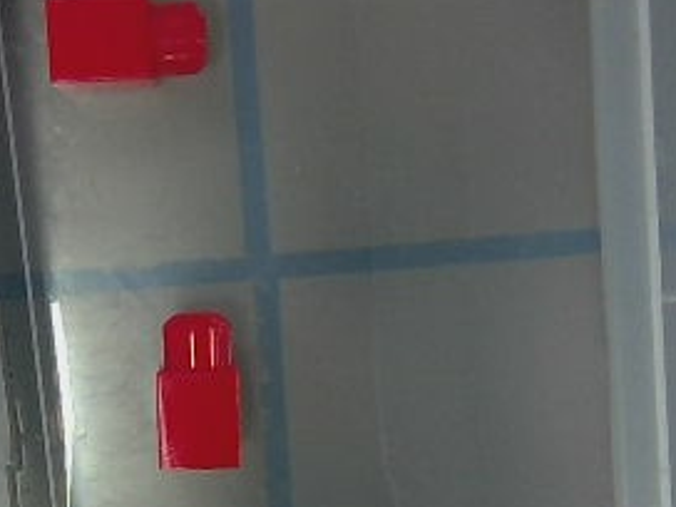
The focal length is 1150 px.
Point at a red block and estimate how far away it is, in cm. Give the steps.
Location: (195, 388)
Edge pixels: (198, 314), (198, 468)
Size in the image = 468 − 314 = 154 px
Real size ≈ 5.8 cm
Depth = focal length × real size / size in the image = 1150 × 5.8 / 154 = 43.3 cm
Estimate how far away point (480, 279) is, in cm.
45.6
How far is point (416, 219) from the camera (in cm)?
45.3
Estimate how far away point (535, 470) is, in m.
0.464
